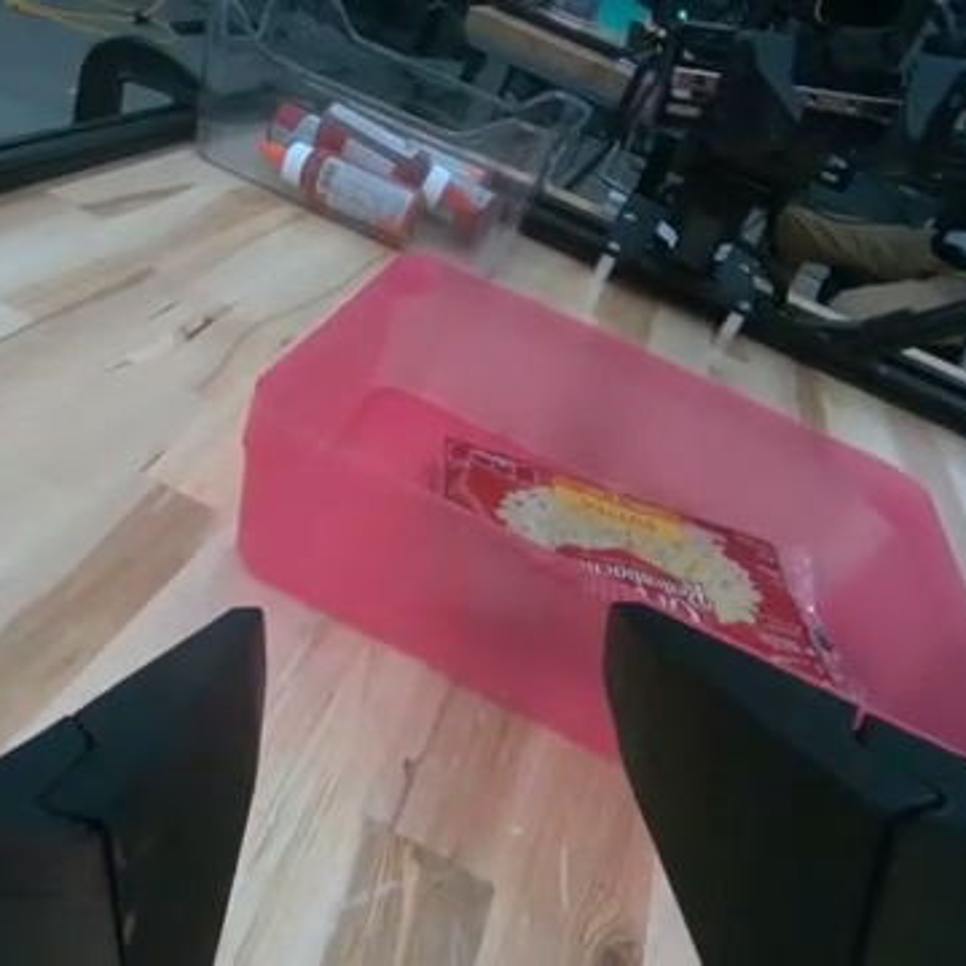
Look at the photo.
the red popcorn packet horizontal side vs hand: right
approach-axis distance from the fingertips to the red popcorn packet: 23.5 cm
